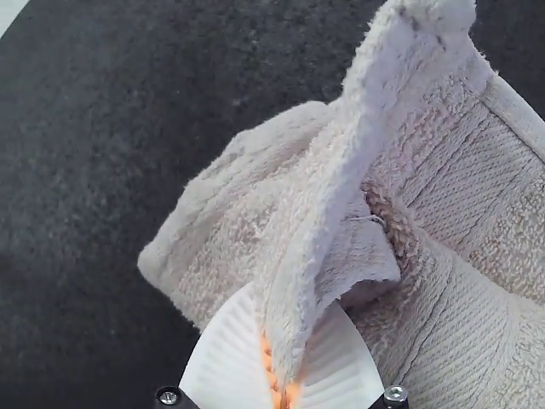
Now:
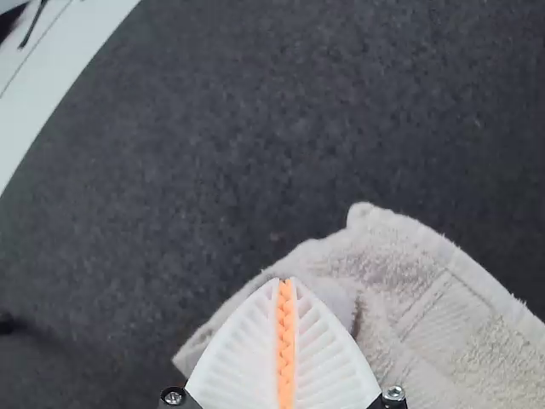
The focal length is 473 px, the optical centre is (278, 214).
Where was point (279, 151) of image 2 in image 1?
[242, 20]
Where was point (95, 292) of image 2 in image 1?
[38, 186]
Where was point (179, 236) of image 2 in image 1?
[129, 113]
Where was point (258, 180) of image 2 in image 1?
[218, 49]
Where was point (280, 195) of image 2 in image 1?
[242, 62]
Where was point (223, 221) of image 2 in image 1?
[178, 93]
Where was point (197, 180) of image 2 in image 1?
[151, 55]
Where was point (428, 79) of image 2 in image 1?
out of view
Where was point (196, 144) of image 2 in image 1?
[152, 22]
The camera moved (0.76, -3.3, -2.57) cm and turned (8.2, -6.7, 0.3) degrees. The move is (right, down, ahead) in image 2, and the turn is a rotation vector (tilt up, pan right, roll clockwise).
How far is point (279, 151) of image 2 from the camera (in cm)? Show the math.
Same point in image 1: (242, 20)
Lens distortion: too large to triangulate
Depth ≈ 27.0 cm
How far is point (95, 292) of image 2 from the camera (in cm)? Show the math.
Same point in image 1: (38, 186)
Lens distortion: too large to triangulate
Depth ≈ 30.2 cm
